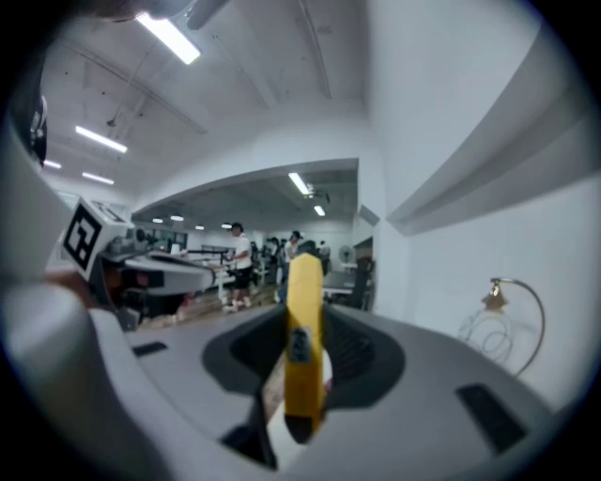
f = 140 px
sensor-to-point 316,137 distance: 1.42 metres
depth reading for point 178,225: 5.88 metres
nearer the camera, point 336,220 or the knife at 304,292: the knife at 304,292
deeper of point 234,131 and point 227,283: point 227,283
